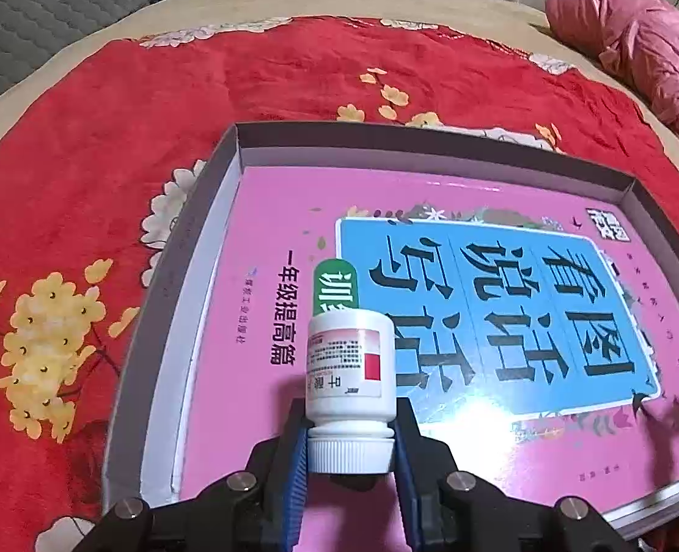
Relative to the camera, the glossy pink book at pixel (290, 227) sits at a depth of 8 inches.
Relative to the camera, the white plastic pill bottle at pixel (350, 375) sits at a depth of 4 inches.
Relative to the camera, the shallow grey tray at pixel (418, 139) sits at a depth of 9 inches.
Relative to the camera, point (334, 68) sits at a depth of 12 inches.
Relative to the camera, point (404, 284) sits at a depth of 7 inches.
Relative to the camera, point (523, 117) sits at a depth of 12 inches.
